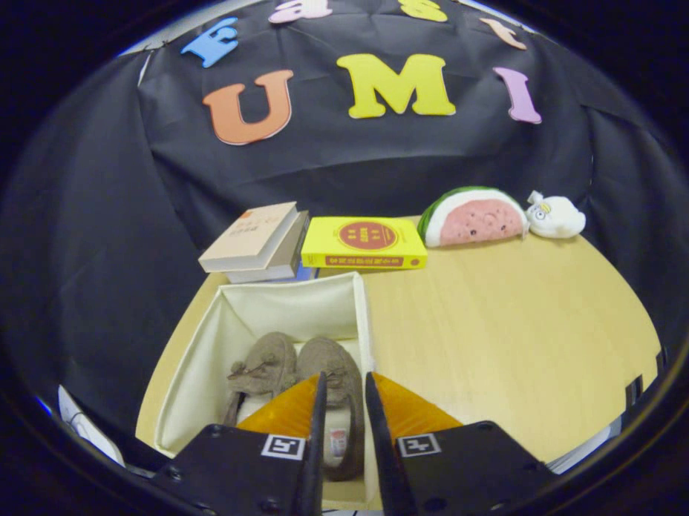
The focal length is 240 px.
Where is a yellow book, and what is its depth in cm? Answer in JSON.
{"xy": [365, 242], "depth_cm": 52.2}
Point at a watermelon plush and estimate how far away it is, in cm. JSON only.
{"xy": [474, 217], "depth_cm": 49.5}
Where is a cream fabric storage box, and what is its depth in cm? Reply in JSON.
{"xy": [196, 348], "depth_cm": 20.5}
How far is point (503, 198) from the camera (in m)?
0.492
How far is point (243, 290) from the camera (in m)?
0.273
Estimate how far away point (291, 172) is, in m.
0.738
